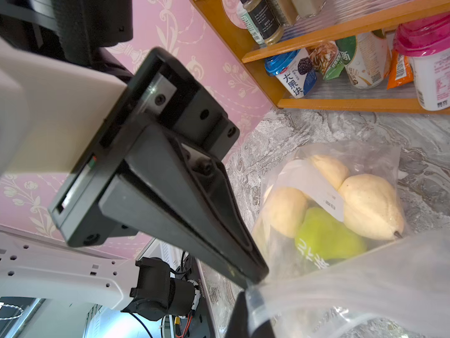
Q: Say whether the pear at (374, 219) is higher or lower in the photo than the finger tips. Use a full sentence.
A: The pear at (374, 219) is higher in the photo.
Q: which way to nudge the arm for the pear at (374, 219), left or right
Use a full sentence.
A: Relative to the gripper, the pear at (374, 219) is on the right.
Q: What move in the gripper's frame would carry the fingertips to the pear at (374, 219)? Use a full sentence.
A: Measured from the fingertips in the gripper's frame, the pear at (374, 219) lies 14.6 centimetres right, 5.5 centimetres down and 13.9 centimetres forward.
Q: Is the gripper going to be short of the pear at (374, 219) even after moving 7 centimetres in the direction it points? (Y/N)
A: Y
